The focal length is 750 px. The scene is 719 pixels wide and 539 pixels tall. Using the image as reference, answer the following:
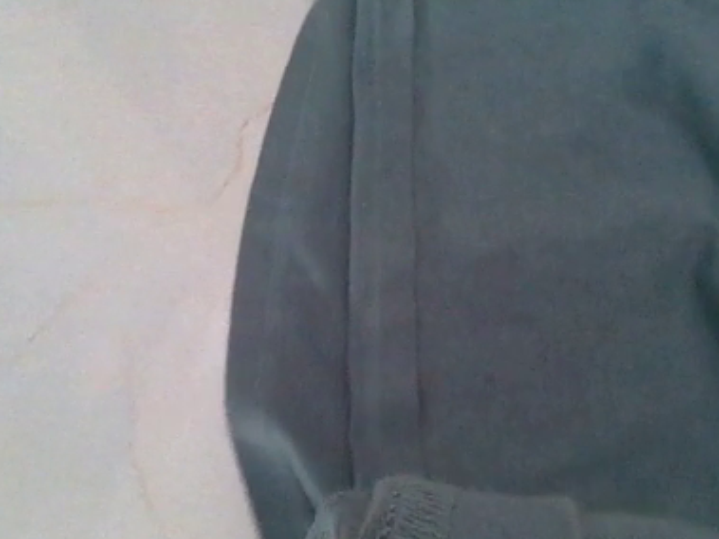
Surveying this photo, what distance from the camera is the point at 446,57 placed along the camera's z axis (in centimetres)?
31.7

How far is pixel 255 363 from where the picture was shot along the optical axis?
29.1cm

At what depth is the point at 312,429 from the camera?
0.927 feet

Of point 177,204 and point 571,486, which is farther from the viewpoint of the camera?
point 177,204

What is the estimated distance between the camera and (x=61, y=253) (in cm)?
30.7

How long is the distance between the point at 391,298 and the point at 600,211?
8.9 centimetres

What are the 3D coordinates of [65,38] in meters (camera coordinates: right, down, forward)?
(-0.127, -0.099, 0.329)

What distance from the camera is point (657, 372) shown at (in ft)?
0.925

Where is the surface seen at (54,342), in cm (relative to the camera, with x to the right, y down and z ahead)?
(-12.3, 3.0, 29.8)

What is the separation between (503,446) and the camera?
278 millimetres

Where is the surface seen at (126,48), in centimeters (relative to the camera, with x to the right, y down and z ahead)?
(-10.0, -9.4, 32.6)

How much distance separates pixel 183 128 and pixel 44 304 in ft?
0.302

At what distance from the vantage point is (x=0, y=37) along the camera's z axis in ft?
1.086

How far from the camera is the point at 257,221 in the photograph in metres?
0.305

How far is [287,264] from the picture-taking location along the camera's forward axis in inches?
11.81

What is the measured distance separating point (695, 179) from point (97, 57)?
0.252 meters

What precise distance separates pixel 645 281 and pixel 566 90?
84 millimetres

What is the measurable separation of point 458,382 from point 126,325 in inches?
5.27

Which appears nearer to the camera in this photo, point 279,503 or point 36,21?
point 279,503

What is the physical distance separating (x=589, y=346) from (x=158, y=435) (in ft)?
0.560
